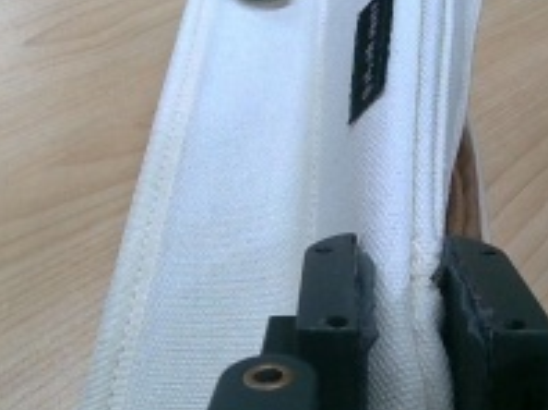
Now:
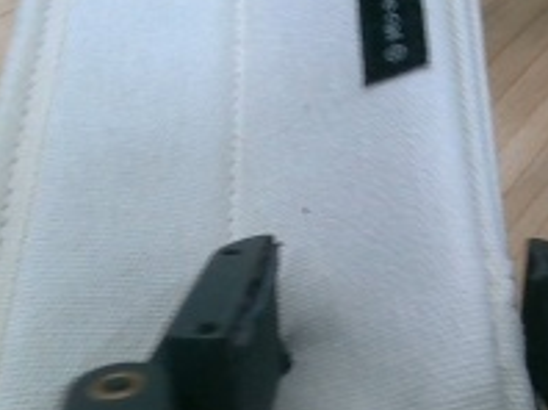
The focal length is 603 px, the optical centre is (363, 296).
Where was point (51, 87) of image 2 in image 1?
[155, 162]
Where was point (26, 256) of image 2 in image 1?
[134, 300]
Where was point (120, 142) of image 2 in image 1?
[211, 216]
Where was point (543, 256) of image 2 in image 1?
on the gripper
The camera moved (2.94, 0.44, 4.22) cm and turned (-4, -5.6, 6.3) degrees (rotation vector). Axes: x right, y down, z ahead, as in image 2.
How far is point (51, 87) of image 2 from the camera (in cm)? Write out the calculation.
Match in image 1: (155, 162)
Lens distortion: small
With the camera's turn undone = (155, 162) rotated by (4, 5.6, -6.3) degrees = (201, 142)
Disparity in x = 201 - 51 = 150 px
Pixels from centre = 201 - 363 = -162 px
Depth = (focal length * move right - pixels from centre * move ahead) / disparity = (603 * 2.94 - (-162) * 4.22) / 150 = (1772.82 - (-683.64)) / 150 = 2456.46 / 150 = 16.4 cm
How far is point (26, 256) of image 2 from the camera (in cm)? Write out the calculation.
Match in image 1: (134, 300)
Lens distortion: small
With the camera's turn undone = (134, 300) rotated by (4, 5.6, -6.3) degrees = (198, 280)
Disparity in x = 198 - 26 = 172 px
Pixels from centre = 198 - 363 = -165 px
Depth = (focal length * move right - pixels from centre * move ahead) / disparity = (603 * 2.94 - (-165) * 4.22) / 172 = (1772.82 - (-696.3)) / 172 = 2469.12 / 172 = 14.4 cm
